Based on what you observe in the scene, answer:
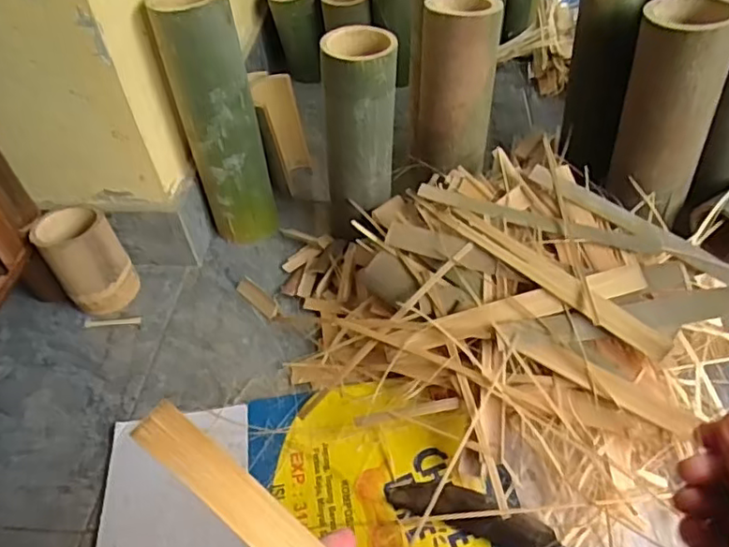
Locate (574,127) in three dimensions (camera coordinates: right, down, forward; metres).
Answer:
(0.287, -0.199, 0.823)

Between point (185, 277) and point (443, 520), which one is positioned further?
point (185, 277)

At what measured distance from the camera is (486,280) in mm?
658

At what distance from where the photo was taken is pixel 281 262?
2.715 ft

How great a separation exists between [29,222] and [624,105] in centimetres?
74.9

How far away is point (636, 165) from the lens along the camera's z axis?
2.456 feet

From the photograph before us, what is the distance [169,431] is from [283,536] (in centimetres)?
8.6

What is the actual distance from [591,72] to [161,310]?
637 mm

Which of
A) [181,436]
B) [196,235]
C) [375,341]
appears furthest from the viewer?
[196,235]

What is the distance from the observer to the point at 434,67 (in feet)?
2.43

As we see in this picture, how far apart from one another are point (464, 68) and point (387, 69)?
112mm

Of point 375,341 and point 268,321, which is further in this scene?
point 268,321

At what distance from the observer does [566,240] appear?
0.66 m

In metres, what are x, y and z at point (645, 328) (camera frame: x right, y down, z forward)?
(0.271, 0.053, 0.582)

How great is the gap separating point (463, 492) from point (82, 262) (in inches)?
19.96

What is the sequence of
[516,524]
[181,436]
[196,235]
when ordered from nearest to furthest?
[181,436] < [516,524] < [196,235]

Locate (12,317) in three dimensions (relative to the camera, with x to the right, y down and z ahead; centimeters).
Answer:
(-46.5, 5.9, 79.8)

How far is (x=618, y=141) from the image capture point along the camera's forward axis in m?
0.77

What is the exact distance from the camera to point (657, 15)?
673 mm

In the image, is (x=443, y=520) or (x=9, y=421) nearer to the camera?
(x=443, y=520)

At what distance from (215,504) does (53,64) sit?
542 millimetres

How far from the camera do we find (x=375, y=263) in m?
0.70

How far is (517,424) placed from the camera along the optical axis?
0.60 metres
